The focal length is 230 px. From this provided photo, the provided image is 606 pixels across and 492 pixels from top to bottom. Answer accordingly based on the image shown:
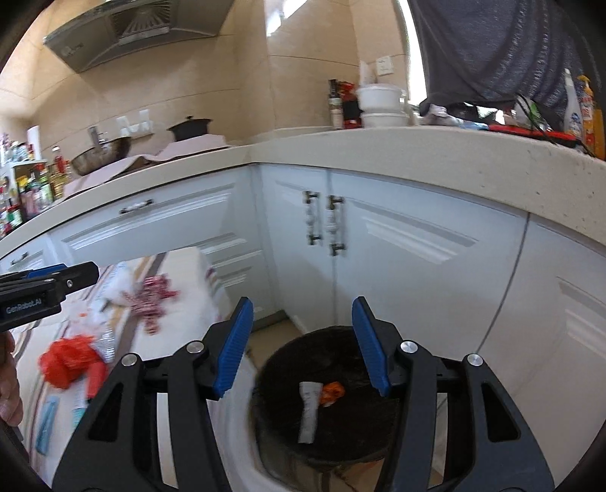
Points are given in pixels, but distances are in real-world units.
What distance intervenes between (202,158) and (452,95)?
0.839 meters

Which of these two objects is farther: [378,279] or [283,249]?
[283,249]

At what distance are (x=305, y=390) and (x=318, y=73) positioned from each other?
1076mm

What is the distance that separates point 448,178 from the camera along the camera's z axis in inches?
7.65

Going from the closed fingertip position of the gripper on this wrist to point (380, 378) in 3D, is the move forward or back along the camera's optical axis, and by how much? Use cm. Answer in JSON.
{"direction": "back", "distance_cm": 6.2}

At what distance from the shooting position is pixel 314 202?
47.2 cm

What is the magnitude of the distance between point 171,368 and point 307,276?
59.8cm

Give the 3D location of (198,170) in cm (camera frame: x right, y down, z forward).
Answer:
(-32.4, -23.0, 64.4)

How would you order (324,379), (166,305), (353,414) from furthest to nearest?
(324,379)
(353,414)
(166,305)

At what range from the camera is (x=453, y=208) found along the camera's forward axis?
0.741 feet

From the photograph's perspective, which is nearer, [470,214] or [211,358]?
[211,358]

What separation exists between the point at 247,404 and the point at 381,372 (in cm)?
33.5

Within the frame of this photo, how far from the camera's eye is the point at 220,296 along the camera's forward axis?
49.8 cm

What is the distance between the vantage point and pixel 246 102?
3.282ft

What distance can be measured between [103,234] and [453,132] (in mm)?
879

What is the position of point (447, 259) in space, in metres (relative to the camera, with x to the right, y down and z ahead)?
(0.181, 0.018, 0.254)

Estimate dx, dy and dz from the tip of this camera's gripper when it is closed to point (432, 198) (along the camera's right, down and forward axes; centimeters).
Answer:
(15.5, -9.3, 11.8)

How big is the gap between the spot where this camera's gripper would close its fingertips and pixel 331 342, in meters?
0.347

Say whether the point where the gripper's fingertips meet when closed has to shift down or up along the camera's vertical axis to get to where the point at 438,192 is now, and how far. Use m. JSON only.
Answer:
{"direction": "up", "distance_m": 0.098}

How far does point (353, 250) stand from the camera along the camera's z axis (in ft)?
1.415

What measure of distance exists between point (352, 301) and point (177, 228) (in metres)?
0.579

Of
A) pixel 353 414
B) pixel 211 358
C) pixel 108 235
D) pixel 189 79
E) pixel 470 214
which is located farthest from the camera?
pixel 189 79

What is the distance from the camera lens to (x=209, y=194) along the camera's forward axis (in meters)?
0.705

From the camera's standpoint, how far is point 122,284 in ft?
0.846

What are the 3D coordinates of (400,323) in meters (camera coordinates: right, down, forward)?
(0.167, 0.135, 0.363)

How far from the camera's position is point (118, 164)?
0.584m

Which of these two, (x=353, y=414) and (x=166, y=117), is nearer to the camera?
(x=353, y=414)
